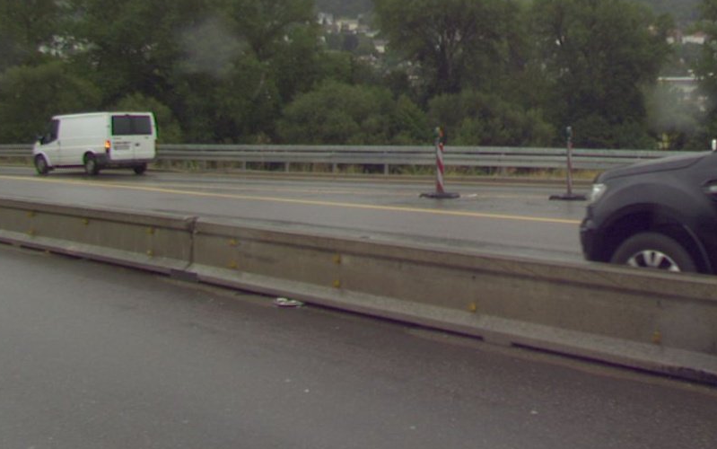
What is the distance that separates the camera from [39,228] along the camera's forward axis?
38.9ft

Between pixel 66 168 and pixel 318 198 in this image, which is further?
pixel 66 168

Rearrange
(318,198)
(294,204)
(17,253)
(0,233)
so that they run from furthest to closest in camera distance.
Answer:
(318,198) → (294,204) → (0,233) → (17,253)

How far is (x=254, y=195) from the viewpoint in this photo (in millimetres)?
23134

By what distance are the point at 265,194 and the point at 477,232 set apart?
10855 mm

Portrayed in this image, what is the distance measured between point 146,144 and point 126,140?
24.9 inches

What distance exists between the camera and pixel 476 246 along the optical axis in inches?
449

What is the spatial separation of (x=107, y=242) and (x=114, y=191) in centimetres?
1516

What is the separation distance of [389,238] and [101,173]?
2002 cm

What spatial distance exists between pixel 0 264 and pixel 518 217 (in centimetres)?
789

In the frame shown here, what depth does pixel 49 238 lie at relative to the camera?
37.8 feet

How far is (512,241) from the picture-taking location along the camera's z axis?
467 inches

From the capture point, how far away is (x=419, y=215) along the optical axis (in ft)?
52.7

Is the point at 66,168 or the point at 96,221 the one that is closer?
the point at 96,221

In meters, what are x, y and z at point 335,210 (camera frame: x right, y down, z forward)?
(-0.39, -0.28, 17.86)

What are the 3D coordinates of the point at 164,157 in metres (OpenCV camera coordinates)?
(-6.26, -2.22, 30.95)

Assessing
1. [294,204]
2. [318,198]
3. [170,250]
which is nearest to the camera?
[170,250]

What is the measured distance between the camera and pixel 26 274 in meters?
11.7

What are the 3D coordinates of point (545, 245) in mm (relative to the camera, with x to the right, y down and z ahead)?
(2386, 270, 11326)

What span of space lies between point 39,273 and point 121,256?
6.88 ft

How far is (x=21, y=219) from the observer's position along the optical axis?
12268 millimetres

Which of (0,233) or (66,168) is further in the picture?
(66,168)

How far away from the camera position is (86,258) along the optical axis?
1067 cm
